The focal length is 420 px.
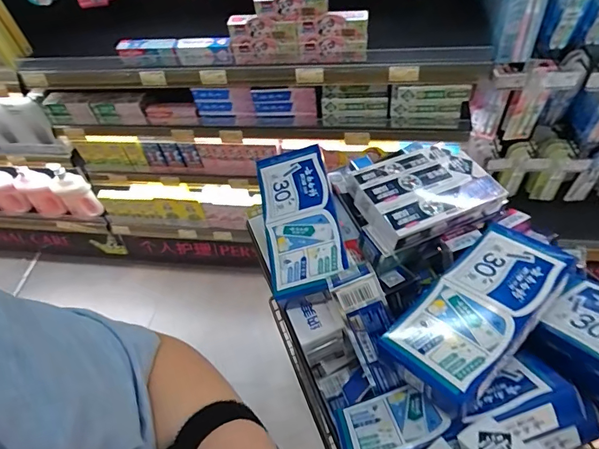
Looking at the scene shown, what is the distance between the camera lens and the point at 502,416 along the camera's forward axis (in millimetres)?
408

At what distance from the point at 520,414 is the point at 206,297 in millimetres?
1625

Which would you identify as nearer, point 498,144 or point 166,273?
point 498,144

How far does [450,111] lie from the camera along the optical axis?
1.08m

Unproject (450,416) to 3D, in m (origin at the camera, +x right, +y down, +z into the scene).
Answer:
(0.153, 0.195, 0.429)

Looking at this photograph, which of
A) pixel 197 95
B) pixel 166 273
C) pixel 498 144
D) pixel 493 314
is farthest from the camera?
pixel 166 273

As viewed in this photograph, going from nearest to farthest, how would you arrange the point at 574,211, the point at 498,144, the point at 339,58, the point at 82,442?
the point at 82,442 → the point at 339,58 → the point at 498,144 → the point at 574,211

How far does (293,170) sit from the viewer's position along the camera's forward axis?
640 mm

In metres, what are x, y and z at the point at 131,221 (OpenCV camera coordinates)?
(-0.653, -0.011, 1.633)

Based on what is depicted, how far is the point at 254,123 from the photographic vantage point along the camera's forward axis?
3.941 feet

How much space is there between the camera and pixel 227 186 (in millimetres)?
1450

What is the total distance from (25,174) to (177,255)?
627mm

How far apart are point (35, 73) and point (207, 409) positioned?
1.22 metres

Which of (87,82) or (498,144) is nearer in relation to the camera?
(87,82)

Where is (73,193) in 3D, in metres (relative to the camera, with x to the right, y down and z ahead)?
(-0.846, -0.115, 1.573)

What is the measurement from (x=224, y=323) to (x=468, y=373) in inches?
63.31

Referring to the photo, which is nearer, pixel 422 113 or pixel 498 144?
pixel 422 113

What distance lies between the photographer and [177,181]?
1463 mm

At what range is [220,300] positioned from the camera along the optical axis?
6.228 ft

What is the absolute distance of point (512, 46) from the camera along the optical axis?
3.322ft

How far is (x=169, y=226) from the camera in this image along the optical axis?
161.2cm

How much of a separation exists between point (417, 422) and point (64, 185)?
1.52 meters

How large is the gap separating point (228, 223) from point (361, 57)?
0.78 metres
